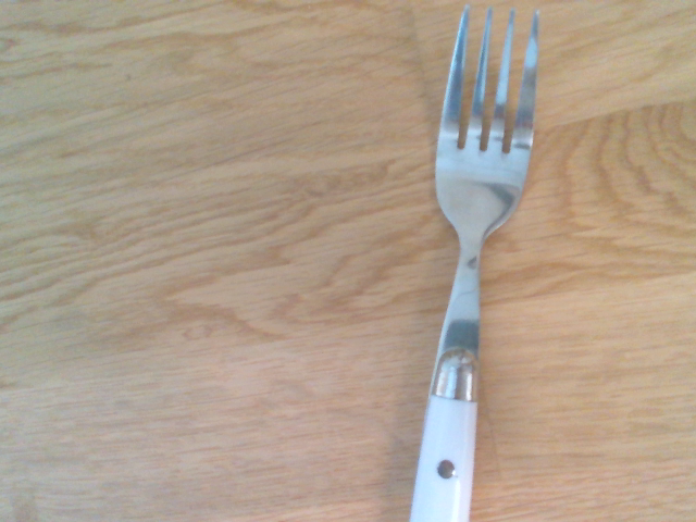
Query: Point (21, 128) vs point (457, 219): how much deeper into the scene is the first? Roughly is fine.
Result: 3 cm
Query: How far off is point (633, 450) from whoever took this picture?
A) 31 cm
B) 53 cm
C) 19 cm
Result: C) 19 cm
Query: what depth is point (518, 470) at
A) 13 cm
B) 19 cm
Result: B) 19 cm
